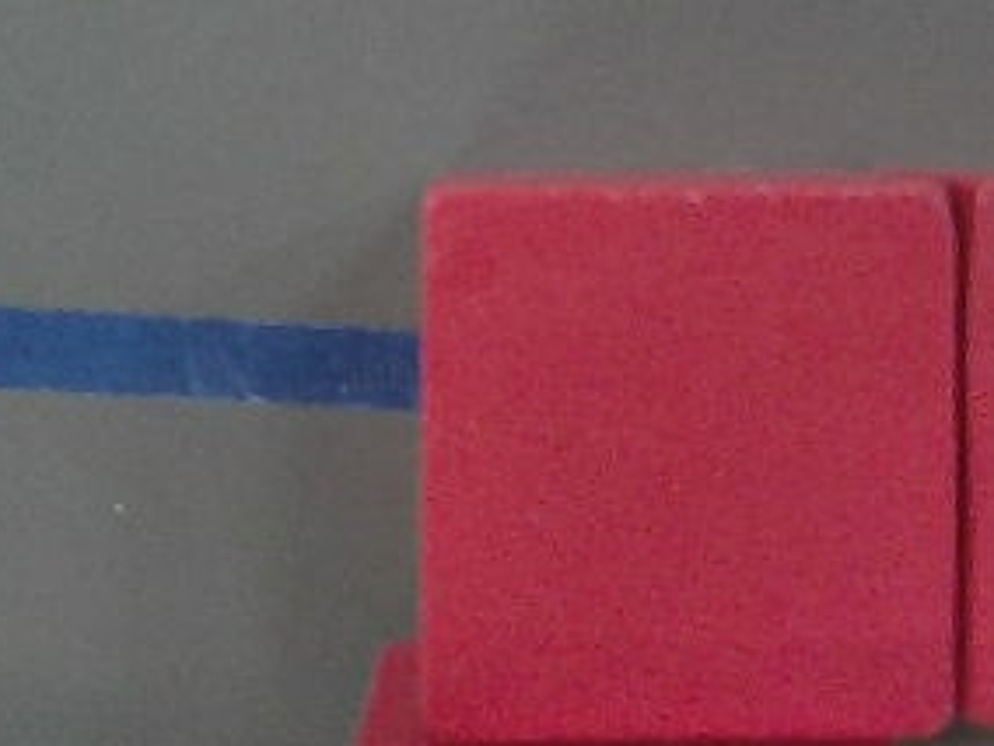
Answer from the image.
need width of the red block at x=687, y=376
roughly 4.9 centimetres
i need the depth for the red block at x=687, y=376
roughly 15.0 centimetres
